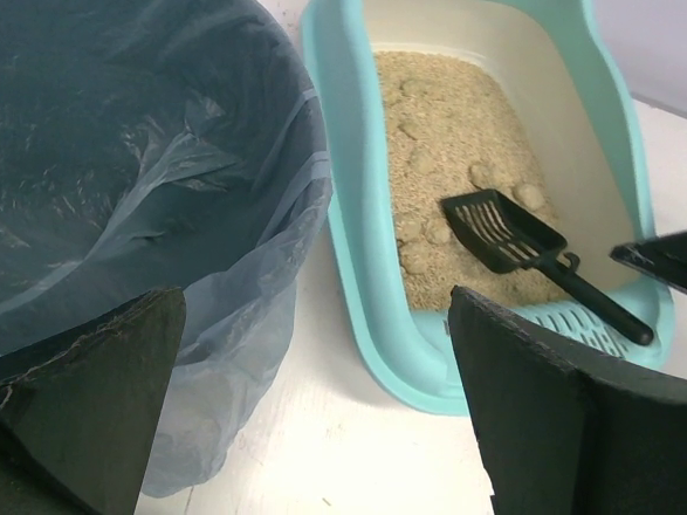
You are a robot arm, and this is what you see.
**If something struck the bluish bag liner on its right as seen in the photo, would the bluish bag liner move toward the middle or the edge of the frame?
[A] the edge
[B] the middle**
[A]

**Pulling the bluish bag liner toward the side edge of the photo it's farthest from: right or left?
[A] left
[B] right**
[B]

